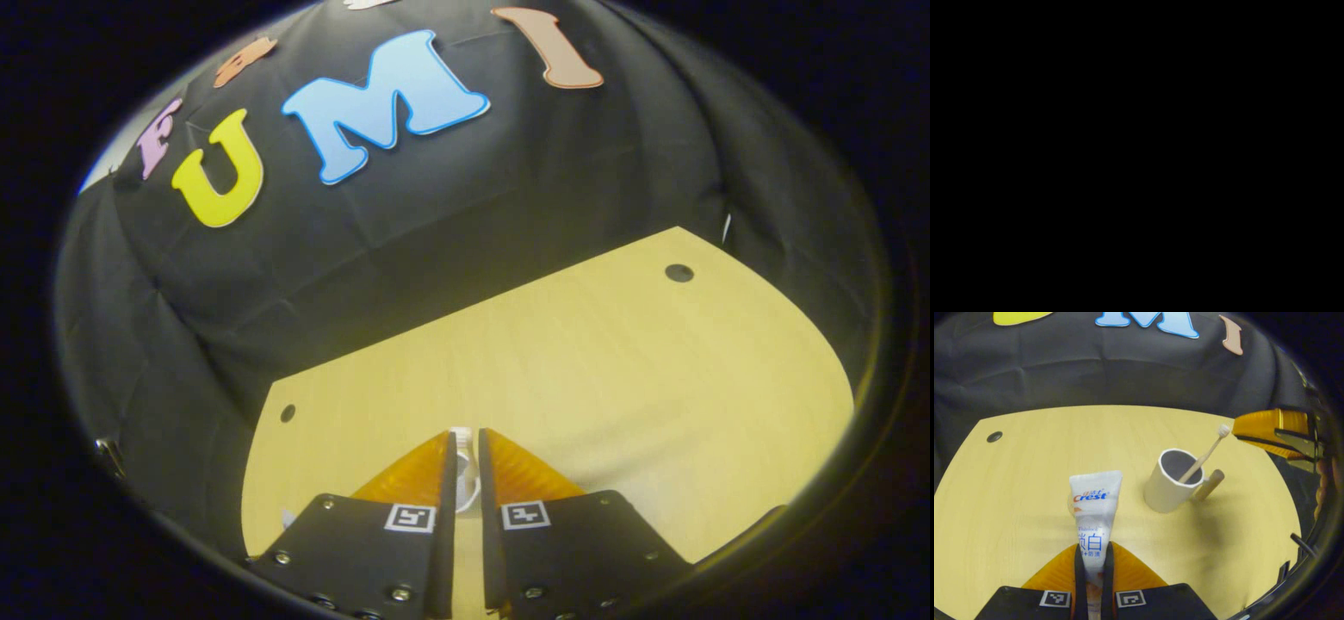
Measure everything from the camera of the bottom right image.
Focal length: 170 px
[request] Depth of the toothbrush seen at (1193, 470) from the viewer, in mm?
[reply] 260 mm
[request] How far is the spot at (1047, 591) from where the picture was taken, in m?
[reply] 0.051 m
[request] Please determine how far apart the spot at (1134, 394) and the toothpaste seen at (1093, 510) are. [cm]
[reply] 61.9 cm
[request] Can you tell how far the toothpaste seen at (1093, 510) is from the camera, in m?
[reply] 0.121 m
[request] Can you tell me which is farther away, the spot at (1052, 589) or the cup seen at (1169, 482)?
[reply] The cup seen at (1169, 482)
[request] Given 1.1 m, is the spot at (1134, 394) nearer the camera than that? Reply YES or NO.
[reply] YES
